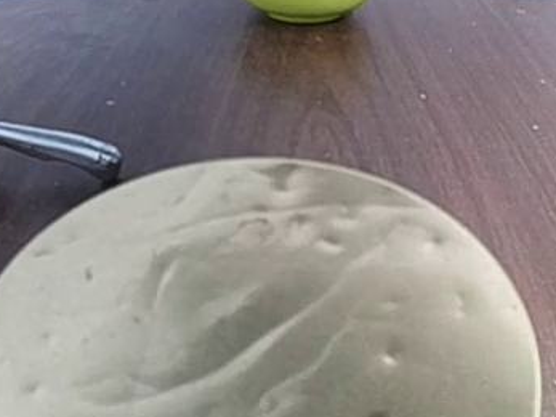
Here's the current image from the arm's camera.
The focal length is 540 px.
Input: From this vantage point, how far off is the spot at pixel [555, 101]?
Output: ~26.7 cm
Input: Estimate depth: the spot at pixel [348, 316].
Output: ~7.2 cm
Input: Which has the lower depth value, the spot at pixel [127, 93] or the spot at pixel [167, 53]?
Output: the spot at pixel [127, 93]
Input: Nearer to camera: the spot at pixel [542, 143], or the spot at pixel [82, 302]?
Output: the spot at pixel [82, 302]
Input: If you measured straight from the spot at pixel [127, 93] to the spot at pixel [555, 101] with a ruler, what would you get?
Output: ~23.3 cm
